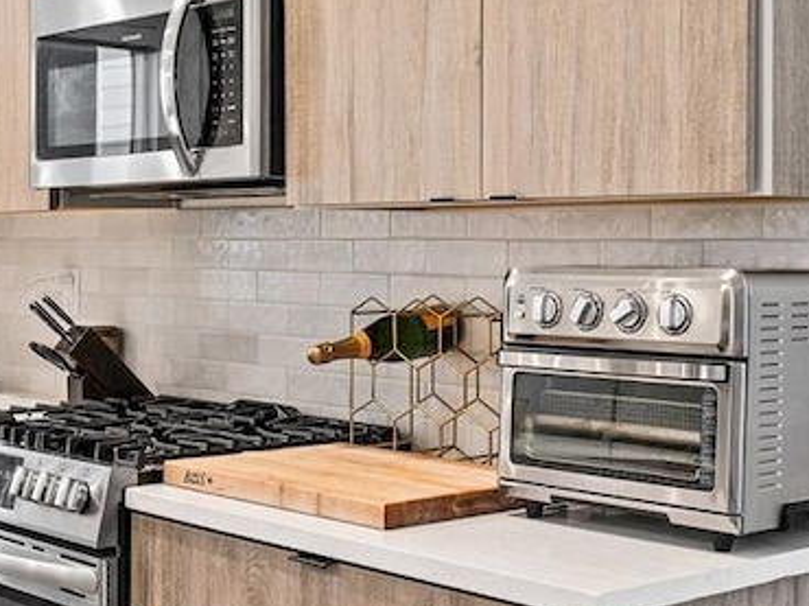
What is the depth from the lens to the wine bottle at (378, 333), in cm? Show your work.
Opposite edges: (308, 351), (462, 325)
Actual size parallel to the image plane ~ 27.7 cm
Apparent size = sqrt((462 - 308)**2 + (351 - 325)**2) = 156 px
Focal length ~ 1630 px
Depth = focal length * actual size / apparent size = 1630 * 27.7 / 156 = 289.4 cm
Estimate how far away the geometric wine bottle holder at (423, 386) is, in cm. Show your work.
Opposite edges: (421, 299), (421, 453)
Actual size parallel to the image plane ~ 27.6 cm
Apparent size = 453 - 299 = 154 px
Depth = focal length * actual size / apparent size = 1630 * 27.6 / 154 = 292.1 cm
